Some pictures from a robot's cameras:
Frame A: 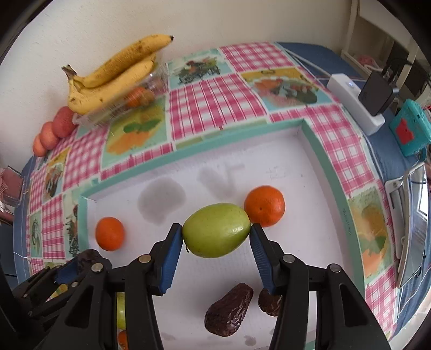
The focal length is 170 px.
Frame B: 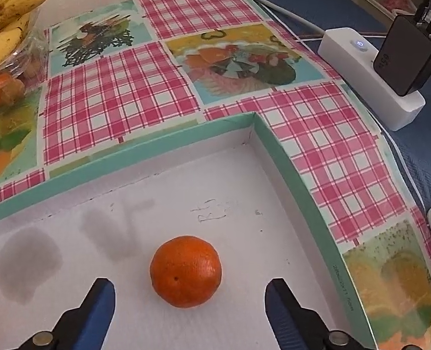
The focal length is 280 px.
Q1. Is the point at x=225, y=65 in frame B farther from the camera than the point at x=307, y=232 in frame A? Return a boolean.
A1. True

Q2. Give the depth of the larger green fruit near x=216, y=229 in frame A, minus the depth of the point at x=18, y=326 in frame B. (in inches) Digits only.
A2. -0.9

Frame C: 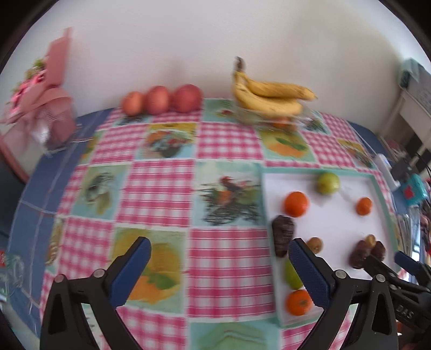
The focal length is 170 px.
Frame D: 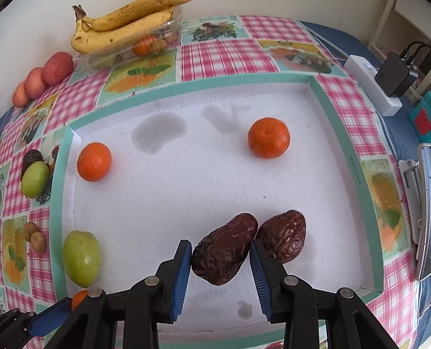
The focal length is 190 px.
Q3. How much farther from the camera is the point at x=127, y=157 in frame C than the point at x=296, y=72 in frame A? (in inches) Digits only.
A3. 2.7

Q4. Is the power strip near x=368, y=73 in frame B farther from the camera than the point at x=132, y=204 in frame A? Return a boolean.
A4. True

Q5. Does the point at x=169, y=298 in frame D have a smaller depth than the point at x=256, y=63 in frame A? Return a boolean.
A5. True

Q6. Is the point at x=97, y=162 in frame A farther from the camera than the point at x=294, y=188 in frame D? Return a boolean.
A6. True

